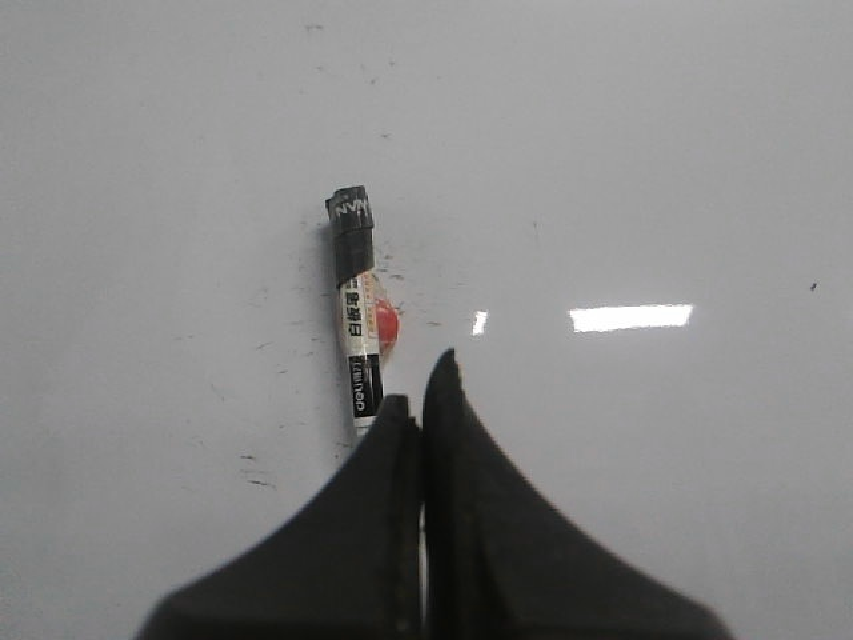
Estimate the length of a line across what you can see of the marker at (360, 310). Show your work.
True span ≈ 1.6 cm
Opposite edges: (340, 313), (376, 309)
Span in pixels = √((376 − 340)² + (313 − 309)²) = 36 px
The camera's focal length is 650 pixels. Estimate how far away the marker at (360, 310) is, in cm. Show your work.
Distance = focal length × true span / span in pixels = 650 × 1.6 / 36 = 28.9 cm
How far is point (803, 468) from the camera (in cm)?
30.7
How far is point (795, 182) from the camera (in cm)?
34.0
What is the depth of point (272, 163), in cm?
34.6
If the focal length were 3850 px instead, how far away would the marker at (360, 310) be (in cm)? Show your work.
Distance = focal length × true span / span in pixels = 3850 × 1.6 / 36 = 171.1 cm
